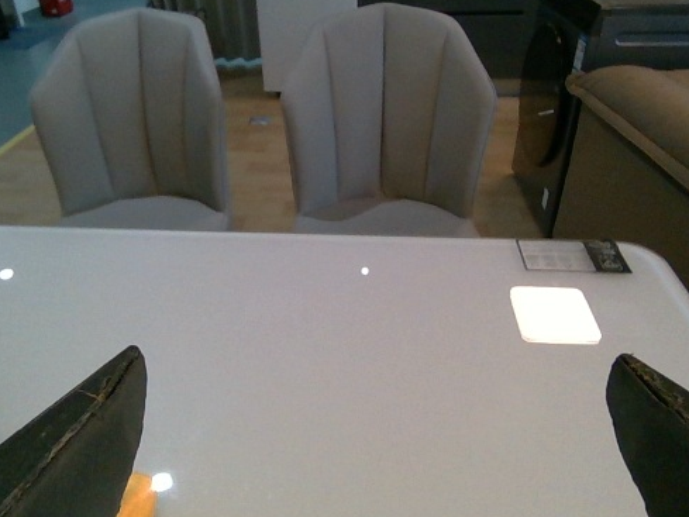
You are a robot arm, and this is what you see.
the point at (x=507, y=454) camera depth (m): 0.512
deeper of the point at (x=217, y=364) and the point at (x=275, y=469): point at (x=217, y=364)
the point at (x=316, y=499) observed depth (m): 0.469
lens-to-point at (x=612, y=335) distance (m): 0.649
